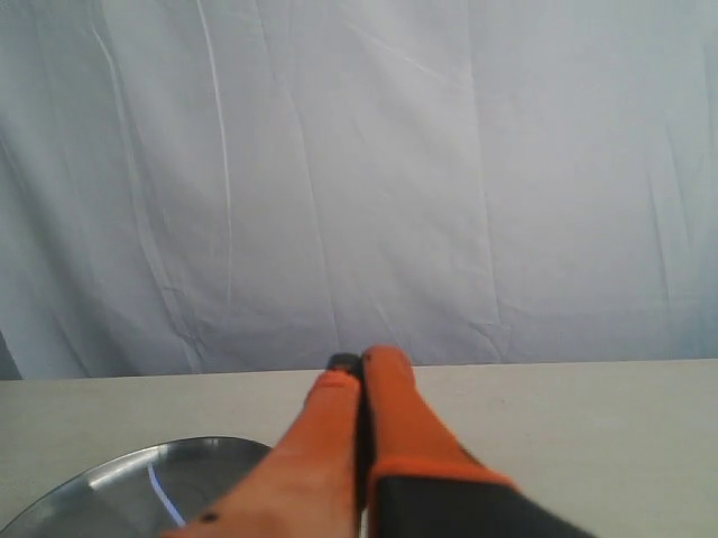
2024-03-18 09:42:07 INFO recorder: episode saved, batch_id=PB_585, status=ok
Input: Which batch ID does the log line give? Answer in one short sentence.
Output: The batch ID is PB_585.
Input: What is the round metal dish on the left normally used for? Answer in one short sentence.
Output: It is normally used for holding or serving food.
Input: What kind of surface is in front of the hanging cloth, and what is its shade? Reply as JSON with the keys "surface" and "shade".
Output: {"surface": "table", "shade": "light beige"}
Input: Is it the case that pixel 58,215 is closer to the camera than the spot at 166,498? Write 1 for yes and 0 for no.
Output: 0
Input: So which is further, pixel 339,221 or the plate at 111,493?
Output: pixel 339,221
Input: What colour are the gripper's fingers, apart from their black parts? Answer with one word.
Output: Orange
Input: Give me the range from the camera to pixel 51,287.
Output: approximately 1.014 meters
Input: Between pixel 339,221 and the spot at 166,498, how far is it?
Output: approximately 0.455 meters
